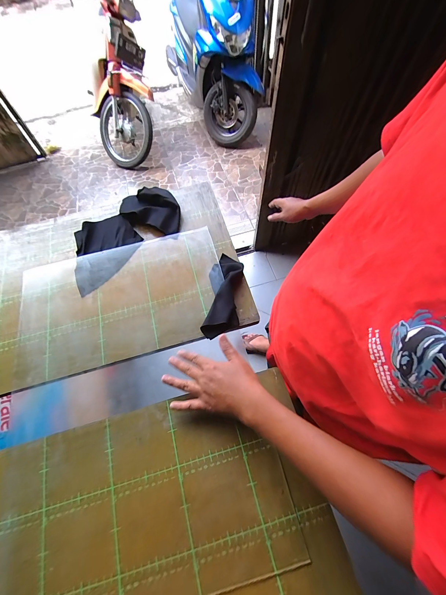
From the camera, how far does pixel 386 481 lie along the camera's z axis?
10.76 inches

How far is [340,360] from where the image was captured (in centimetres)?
28.7

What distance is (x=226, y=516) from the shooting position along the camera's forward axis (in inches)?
14.53

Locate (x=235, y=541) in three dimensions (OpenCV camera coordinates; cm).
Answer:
(1.7, 33.6, 35.6)

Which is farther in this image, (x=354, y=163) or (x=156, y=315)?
(x=354, y=163)

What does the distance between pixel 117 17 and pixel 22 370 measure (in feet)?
7.458

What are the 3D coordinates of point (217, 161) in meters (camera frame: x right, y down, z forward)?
(-0.043, -1.096, 2.080)

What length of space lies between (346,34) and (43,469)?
1.253m

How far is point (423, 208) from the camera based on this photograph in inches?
7.73

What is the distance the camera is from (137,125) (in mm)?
2119

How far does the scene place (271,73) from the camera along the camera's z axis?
2181 mm

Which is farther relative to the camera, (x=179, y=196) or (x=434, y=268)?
(x=179, y=196)

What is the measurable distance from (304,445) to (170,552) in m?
0.244

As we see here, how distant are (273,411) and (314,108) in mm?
1024

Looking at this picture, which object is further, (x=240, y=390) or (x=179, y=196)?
(x=179, y=196)

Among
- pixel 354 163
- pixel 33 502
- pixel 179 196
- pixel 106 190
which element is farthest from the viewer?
pixel 106 190

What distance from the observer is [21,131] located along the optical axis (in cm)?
209.5

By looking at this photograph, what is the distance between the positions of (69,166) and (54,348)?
2431 mm

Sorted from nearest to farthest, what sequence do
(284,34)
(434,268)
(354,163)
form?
(434,268)
(284,34)
(354,163)

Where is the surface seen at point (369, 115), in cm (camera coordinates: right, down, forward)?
(58.1, -71.8, 102.2)

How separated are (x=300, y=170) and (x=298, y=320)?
1015 mm

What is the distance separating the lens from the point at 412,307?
19.7cm

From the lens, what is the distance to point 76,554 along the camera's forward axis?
358 mm
